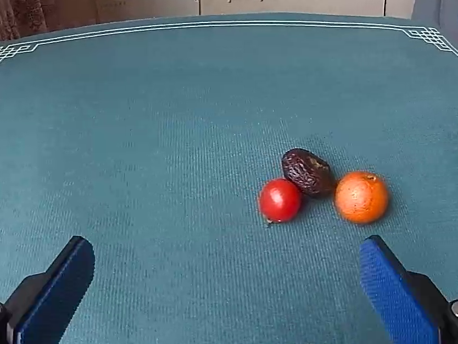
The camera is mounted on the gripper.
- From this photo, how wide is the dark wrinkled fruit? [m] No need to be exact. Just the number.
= 0.04
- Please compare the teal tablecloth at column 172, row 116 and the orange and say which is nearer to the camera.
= orange
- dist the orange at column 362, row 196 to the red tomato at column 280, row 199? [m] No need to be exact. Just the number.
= 0.06
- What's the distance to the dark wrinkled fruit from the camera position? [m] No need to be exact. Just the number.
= 0.24
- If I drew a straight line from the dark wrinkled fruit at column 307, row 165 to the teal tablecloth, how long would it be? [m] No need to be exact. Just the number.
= 0.13
